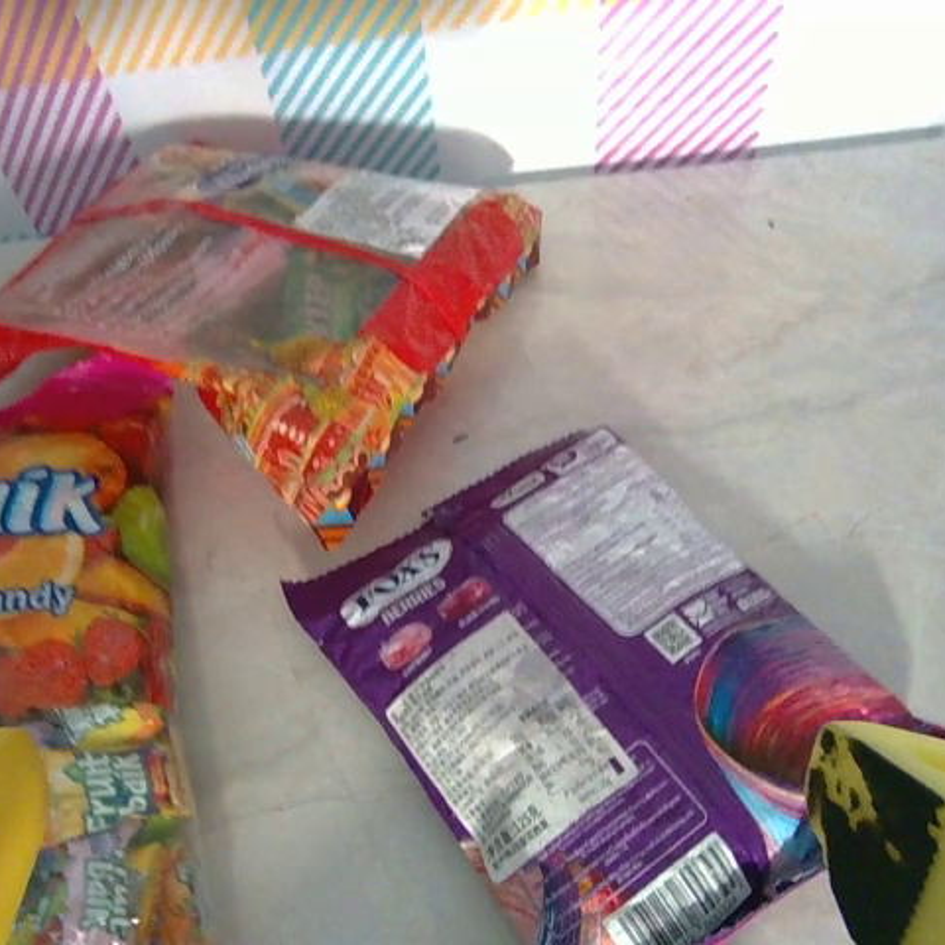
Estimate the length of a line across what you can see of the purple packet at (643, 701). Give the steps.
Actual span ≈ 15.8 cm
Edges: (485, 479), (779, 893)
Span in the image = √((779 - 485)² + (893 - 479)²) = 508 px
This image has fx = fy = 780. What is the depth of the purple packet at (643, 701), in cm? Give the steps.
Distance from the camera = focal length × actual span / span in the image = 780 × 15.8 / 508 = 24.3 cm
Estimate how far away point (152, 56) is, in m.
0.405
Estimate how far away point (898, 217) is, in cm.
36.7
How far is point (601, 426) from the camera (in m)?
0.314
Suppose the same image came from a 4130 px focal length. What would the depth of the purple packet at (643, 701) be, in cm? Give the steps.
Distance from the camera = focal length × actual span / span in the image = 4130 × 15.8 / 508 = 128.5 cm
